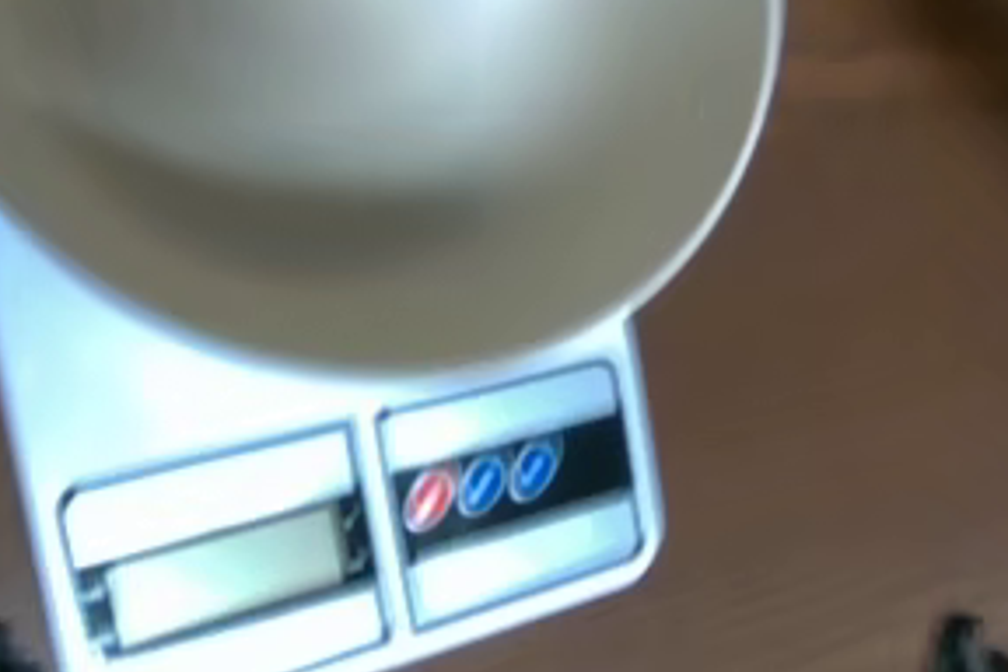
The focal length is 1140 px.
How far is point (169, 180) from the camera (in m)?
0.241
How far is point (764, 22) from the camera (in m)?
0.228
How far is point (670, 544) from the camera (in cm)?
32.5
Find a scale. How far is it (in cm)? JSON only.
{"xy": [306, 526], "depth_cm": 26.5}
